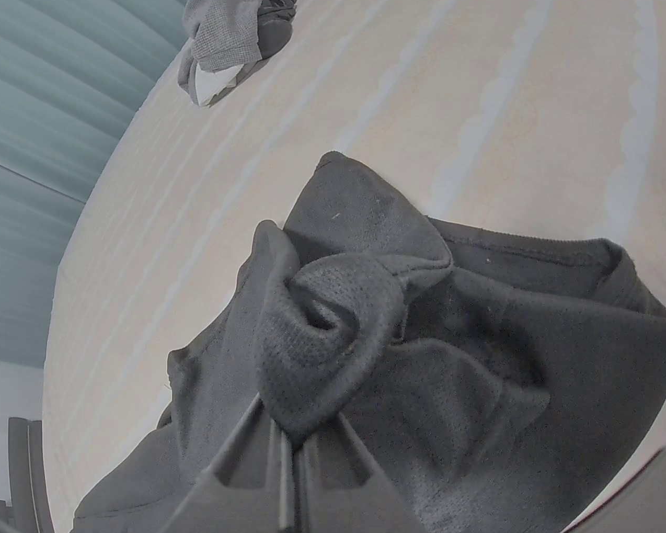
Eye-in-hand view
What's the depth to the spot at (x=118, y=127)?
101.2 cm
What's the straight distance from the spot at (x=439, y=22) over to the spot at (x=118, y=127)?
154.8 cm
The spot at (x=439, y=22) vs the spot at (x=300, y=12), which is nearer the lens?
the spot at (x=439, y=22)
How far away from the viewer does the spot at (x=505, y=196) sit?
11.3 cm
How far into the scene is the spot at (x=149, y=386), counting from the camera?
20.9 cm
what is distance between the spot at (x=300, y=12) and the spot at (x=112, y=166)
85.3 cm
